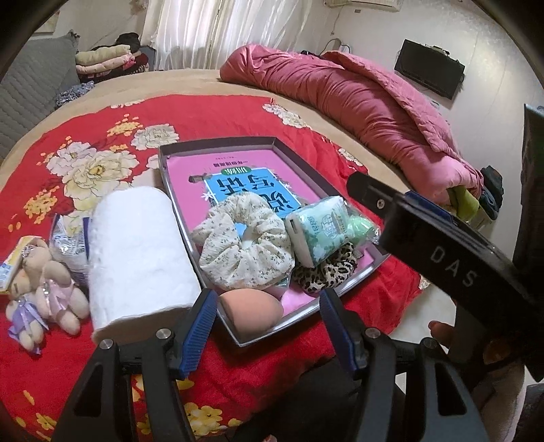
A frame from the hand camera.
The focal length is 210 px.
### Need to know the nearer one: the shallow grey box at (218, 145) or the leopard scrunchie at (326, 272).
leopard scrunchie

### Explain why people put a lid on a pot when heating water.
A lid keeps heat in, so the water boils sooner.

### What depth does the camera see the green tissue pack at (320, 228) at (cm)? Just the number.
19.2

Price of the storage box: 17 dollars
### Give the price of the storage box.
17 dollars

### What's the distance from my viewpoint to the white towel roll at (136, 252) (cm)? Just the number.
11.7

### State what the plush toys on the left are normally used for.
Playing and cuddling

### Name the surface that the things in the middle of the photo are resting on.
A red floral bedsheet

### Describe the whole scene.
A black gripper reaches over a bed, where an open shallow box holds a few small items, including a crumpled white piece and a rounded peach-coloured one. A white object and some plush toys lie to the left. Bundled pink fabric and folded cloths are farther back.

